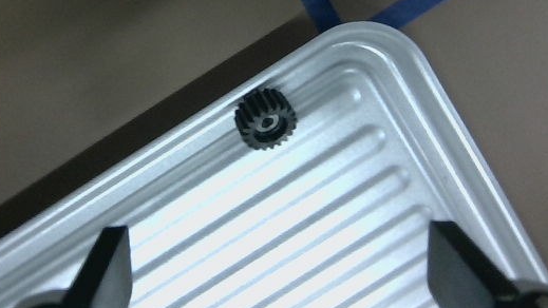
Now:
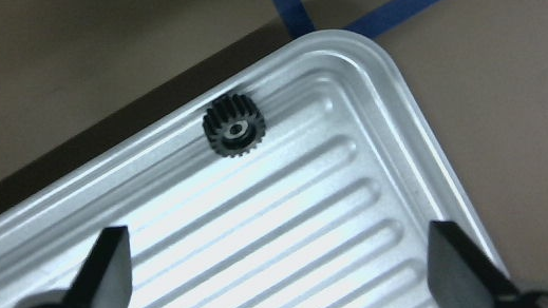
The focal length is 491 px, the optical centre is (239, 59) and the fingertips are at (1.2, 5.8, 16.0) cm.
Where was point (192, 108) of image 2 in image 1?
[224, 103]
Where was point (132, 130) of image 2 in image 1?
[166, 127]
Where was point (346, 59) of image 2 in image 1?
[373, 50]
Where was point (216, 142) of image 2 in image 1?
[248, 135]
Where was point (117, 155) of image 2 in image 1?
[152, 151]
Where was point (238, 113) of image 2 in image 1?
[269, 107]
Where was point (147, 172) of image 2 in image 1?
[182, 165]
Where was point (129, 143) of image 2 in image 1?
[163, 140]
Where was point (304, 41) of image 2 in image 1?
[332, 34]
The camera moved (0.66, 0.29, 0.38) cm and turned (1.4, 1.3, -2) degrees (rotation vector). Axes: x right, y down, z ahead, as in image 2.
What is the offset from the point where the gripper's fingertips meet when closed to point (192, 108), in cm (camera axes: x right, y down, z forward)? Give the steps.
In image 1: (224, 103)
Lens distortion: small
With the camera's turn undone = (224, 103) rotated by (-1.4, -1.3, 2) degrees = (211, 114)
Disparity in x = 211 - 192 = 19 px
Pixels from centre = 211 - 239 = -28 px
Depth = (focal length * move right - pixels from centre * move ahead) / disparity = (491 * 0.66 - (-28) * 0.38) / 19 = (324.06 - (-10.64)) / 19 = 334.7 / 19 = 17.6 cm
Right of the camera = (x - centre x) * depth / focal length = (192 - 239) * 17.6 / 491 = -1.7 cm
Down from the camera = (y - centre y) * depth / focal length = (108 - 59) * 17.6 / 491 = 1.8 cm
Offset = (right, down, depth) - fingertips = (-1.7, 1.8, 17.6) - (1.2, 5.8, 16.0) = (-2.9, -4.0, 1.6) cm
If I closed now, would that point be between the fingertips? no
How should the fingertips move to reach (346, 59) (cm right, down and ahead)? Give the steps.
In image 1: (373, 50)
Lens distortion: small
With the camera's turn undone = (373, 50) rotated by (-1.4, -1.3, 2) degrees = (361, 66)
Disparity in x = 361 - 346 = 15 px
Pixels from centre = 361 - 239 = 122 px
Depth = (focal length * move right - pixels from centre * move ahead) / disparity = (491 * 0.66 - 122 * 0.38) / 15 = (324.06 - 46.36) / 15 = 277.7 / 15 = 18.5 cm
Right of the camera = (x - centre x) * depth / focal length = (346 - 239) * 18.5 / 491 = 4.0 cm
Down from the camera = (y - centre y) * depth / focal length = (59 - 59) * 18.5 / 491 = 0.0 cm
Offset = (right, down, depth) - fingertips = (4.0, 0.0, 18.5) - (1.2, 5.8, 16.0) = (2.8, -5.8, 2.5) cm
If I closed now, would that point be between the fingertips? no
